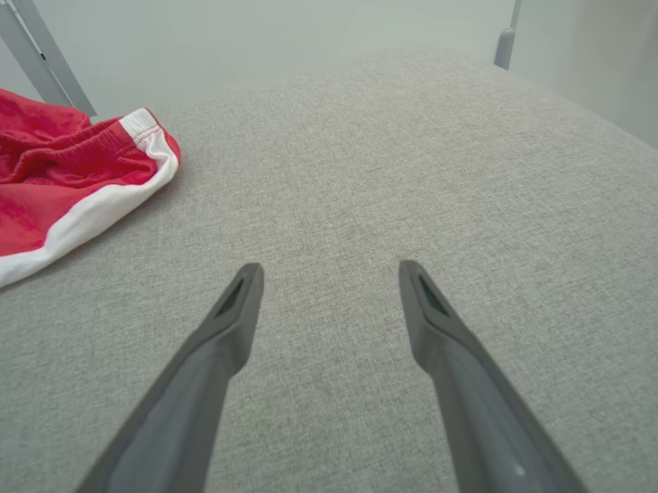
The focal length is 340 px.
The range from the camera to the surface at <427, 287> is 92 mm.
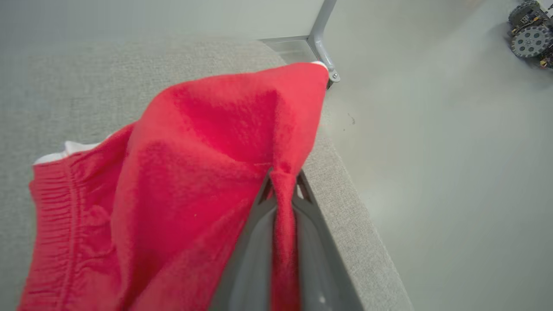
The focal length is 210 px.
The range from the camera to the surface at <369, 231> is 218 mm.
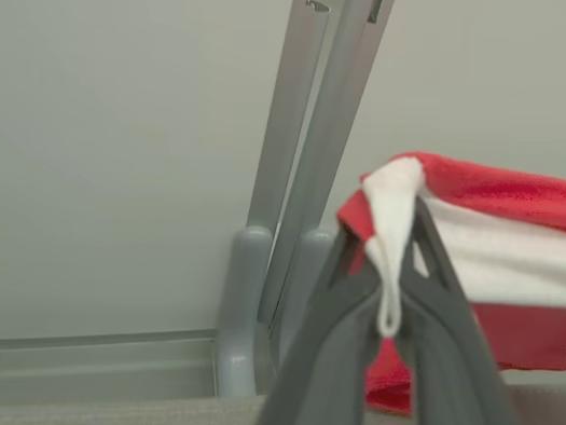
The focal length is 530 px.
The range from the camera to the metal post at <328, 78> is 438 mm.
